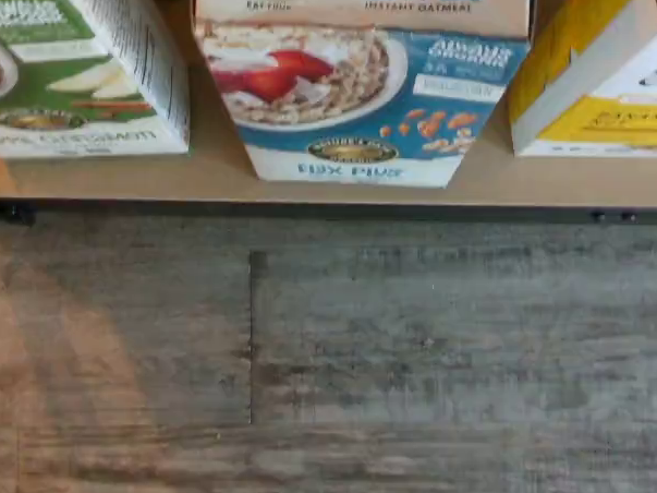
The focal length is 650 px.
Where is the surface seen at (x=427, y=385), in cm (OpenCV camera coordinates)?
(7.5, 10.5, 49.5)

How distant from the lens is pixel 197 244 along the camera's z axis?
1.686 feet

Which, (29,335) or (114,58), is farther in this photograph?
(29,335)

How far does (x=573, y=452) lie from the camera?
48.6 centimetres

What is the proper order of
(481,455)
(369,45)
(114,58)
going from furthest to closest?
(481,455), (114,58), (369,45)

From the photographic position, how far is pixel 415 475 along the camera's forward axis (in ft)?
1.601

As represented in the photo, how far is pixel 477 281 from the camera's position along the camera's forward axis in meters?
0.503

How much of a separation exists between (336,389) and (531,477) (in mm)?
157

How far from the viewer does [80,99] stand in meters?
0.334

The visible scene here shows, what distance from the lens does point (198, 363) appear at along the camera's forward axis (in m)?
0.503

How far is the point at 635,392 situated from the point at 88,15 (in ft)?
1.451

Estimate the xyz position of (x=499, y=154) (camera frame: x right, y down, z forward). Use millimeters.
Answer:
(114, -61, 439)

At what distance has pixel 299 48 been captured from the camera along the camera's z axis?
256 mm

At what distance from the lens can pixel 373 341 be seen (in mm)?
500

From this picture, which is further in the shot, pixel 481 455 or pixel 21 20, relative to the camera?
pixel 481 455

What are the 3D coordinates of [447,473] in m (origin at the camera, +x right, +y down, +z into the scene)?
(0.088, 0.168, 0.487)

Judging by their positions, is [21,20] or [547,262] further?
[547,262]

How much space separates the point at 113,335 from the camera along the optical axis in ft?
1.667

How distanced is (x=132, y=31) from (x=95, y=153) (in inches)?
5.06

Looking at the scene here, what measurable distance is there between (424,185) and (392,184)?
2.1cm

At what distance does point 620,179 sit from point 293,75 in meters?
0.261

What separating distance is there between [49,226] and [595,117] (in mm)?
402

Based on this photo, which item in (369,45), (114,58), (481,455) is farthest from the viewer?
(481,455)
